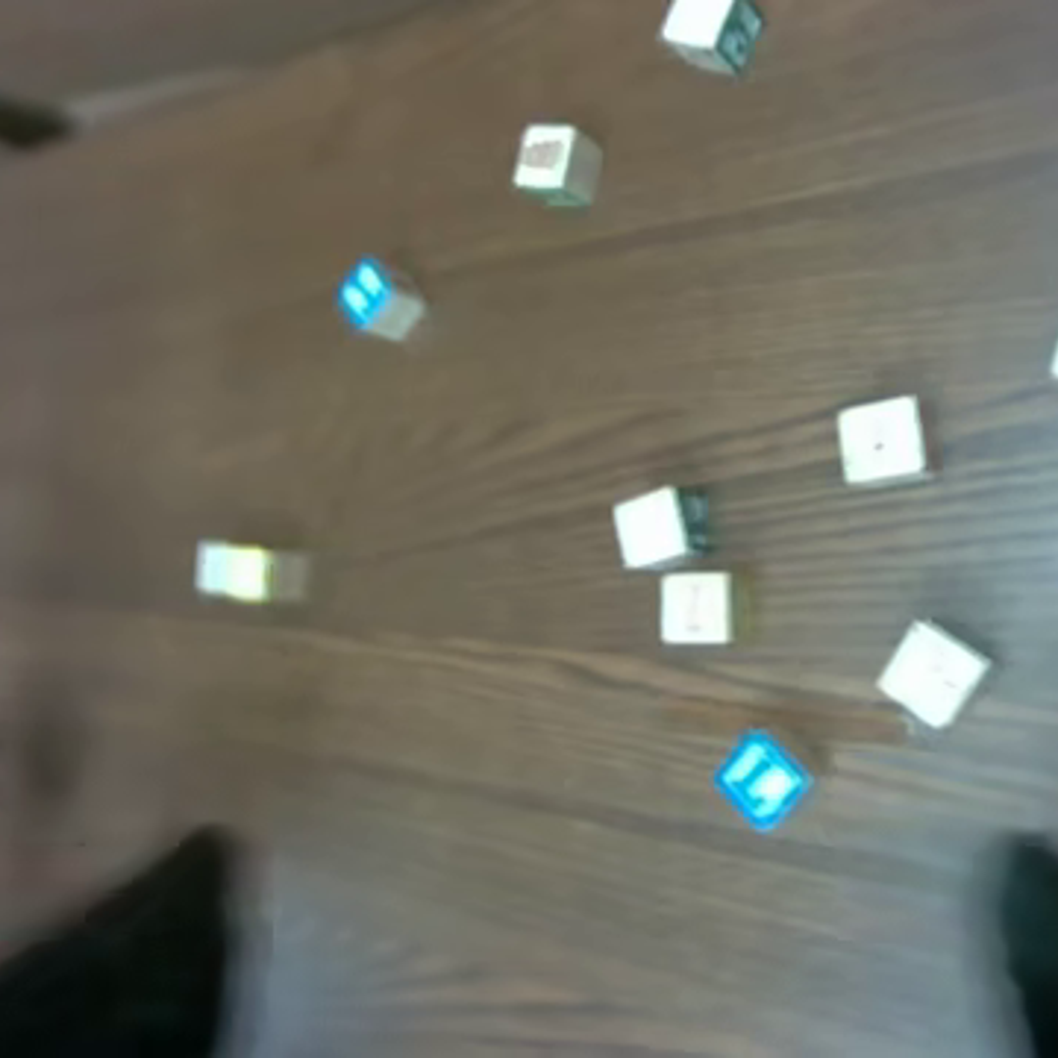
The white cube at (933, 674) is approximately 3.1 centimetres in width.
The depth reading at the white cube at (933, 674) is 35.9 centimetres.
